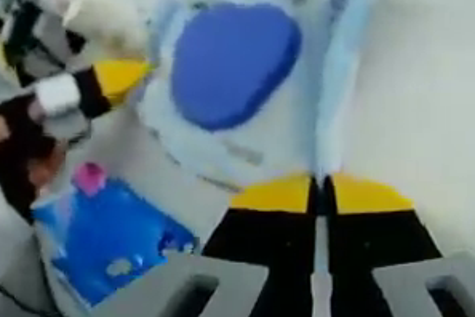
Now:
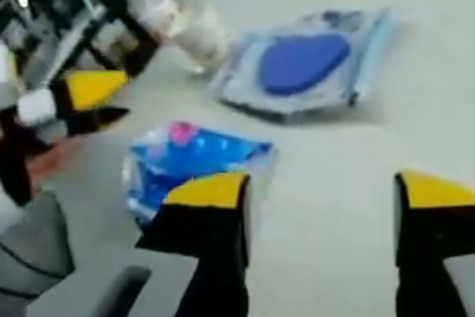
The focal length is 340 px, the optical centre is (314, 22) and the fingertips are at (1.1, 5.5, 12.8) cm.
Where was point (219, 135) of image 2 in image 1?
[129, 190]
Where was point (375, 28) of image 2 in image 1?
[337, 0]
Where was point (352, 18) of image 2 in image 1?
out of view
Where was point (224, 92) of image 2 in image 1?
[141, 106]
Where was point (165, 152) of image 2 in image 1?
[72, 217]
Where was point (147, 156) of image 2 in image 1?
[53, 222]
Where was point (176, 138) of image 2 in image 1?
[85, 190]
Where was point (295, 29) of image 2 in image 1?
out of view
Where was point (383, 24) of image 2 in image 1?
out of view
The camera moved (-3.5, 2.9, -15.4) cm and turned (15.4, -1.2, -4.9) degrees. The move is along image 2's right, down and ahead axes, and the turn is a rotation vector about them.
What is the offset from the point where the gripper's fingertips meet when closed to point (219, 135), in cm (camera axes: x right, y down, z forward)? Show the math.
In image 1: (129, 190)
Lens distortion: too large to triangulate
Estimated depth ≈ 28.8 cm
Right of the camera ≈ -8.6 cm
Down from the camera ≈ 10.2 cm
Offset = (right, down, depth) − fingertips = (-8.6, 10.2, 28.8) − (1.1, 5.5, 12.8) = (-9.7, 4.7, 16.0) cm
Would closing now pinch that exact spot? no
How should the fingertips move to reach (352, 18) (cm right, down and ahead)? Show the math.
In image 1: out of view, so can't triangulate
Estimated depth ≈ 32.8 cm
Right of the camera = (x − centre x) × depth / focal length = (352 − 314) × 32.8 / 340 = 3.7 cm
Down from the camera = (y − centre y) × depth / focal length = (18 − 22) × 32.8 / 340 = -0.4 cm
Offset = (right, down, depth) − fingertips = (3.7, -0.4, 32.8) − (1.1, 5.5, 12.8) = (2.6, -5.9, 20.0) cm
Would closing now pinch that exact spot? no
